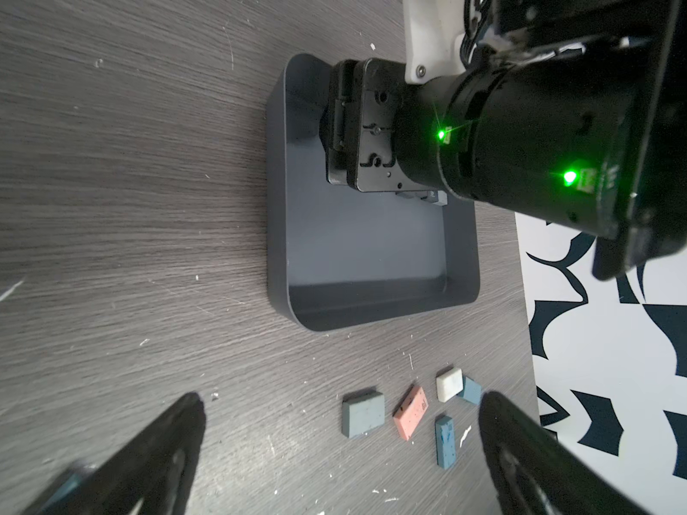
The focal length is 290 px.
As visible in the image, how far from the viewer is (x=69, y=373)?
0.460 ft

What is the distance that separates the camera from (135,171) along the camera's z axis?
0.537 feet

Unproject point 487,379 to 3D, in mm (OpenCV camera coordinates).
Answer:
(218, 173, 449)

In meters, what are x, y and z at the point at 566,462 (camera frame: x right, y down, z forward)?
(0.051, 0.043, 0.068)

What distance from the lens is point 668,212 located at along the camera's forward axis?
8.2cm

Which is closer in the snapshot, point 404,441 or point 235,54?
point 235,54

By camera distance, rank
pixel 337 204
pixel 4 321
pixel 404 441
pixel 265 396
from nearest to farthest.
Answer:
pixel 4 321
pixel 265 396
pixel 337 204
pixel 404 441

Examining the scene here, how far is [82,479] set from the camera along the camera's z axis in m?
0.14

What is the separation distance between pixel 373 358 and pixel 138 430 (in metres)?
0.19

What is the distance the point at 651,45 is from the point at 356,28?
0.995 feet

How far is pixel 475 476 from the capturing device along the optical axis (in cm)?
39.9

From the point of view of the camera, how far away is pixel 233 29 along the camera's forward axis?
0.21 meters

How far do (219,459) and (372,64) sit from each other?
23.4 centimetres

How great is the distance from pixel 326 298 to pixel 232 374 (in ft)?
0.30

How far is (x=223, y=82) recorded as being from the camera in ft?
0.66

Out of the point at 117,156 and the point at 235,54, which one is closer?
the point at 117,156

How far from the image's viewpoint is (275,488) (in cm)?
20.8
